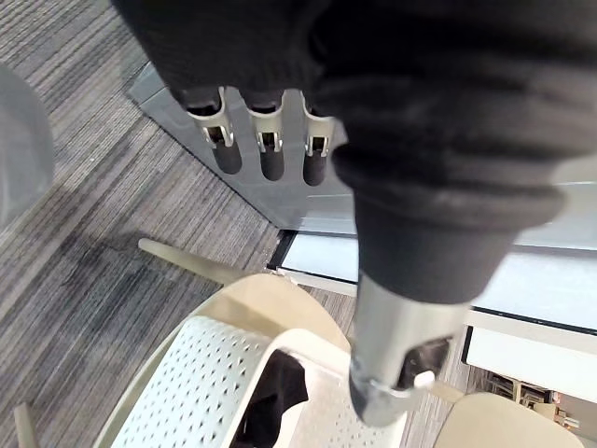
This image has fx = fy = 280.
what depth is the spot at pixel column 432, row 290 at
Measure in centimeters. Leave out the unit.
7.5
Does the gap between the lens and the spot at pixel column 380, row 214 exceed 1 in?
yep
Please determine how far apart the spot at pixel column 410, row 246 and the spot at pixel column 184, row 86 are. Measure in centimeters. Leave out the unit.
7.5
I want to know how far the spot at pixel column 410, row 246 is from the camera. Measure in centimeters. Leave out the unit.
7.0
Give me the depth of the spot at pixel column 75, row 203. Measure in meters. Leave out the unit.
0.512
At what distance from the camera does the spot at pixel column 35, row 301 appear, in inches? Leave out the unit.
18.9
